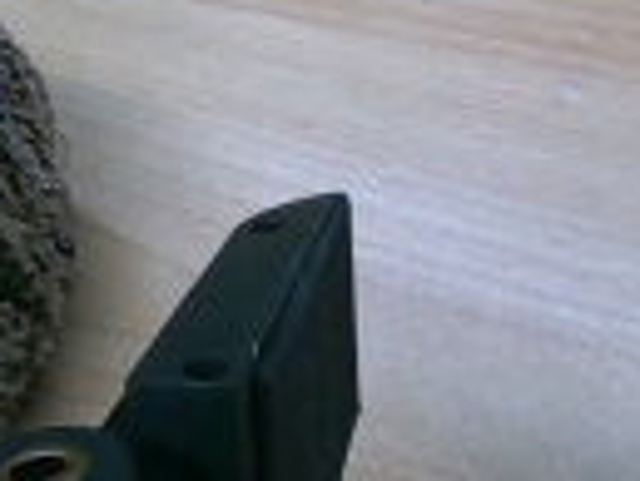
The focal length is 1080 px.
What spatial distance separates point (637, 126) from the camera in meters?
0.141

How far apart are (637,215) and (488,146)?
23mm

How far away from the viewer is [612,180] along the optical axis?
138mm

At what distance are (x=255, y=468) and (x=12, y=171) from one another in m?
0.064

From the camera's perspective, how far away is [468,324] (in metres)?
0.132

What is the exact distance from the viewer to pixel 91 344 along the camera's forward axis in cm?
14.3

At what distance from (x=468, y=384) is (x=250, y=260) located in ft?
0.150

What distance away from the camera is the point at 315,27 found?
16.2 centimetres

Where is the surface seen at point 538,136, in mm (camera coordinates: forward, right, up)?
(144, 30, 14)

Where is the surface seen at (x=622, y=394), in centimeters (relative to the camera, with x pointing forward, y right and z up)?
(12.3, 3.6, -1.8)

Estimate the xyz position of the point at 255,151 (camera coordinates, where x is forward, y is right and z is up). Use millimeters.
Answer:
(153, -8, 12)

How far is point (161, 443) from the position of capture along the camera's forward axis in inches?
2.91

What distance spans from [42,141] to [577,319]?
67mm

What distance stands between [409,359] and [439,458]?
13 mm

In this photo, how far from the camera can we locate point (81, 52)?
17.0cm

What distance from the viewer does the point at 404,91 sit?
0.153 m

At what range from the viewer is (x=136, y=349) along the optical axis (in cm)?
14.1
